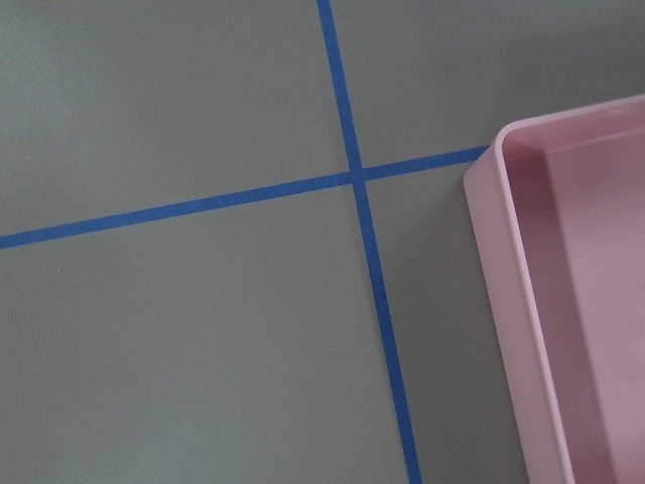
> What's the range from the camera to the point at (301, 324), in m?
Roughly 0.371m from the viewpoint.
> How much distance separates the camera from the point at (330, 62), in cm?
It's 37.4cm away.
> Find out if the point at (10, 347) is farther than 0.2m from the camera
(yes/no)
yes
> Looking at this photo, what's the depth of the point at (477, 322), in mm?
Roughly 368mm from the viewpoint.
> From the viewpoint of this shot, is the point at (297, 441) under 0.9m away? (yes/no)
yes
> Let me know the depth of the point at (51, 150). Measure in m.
Depth: 0.377m.
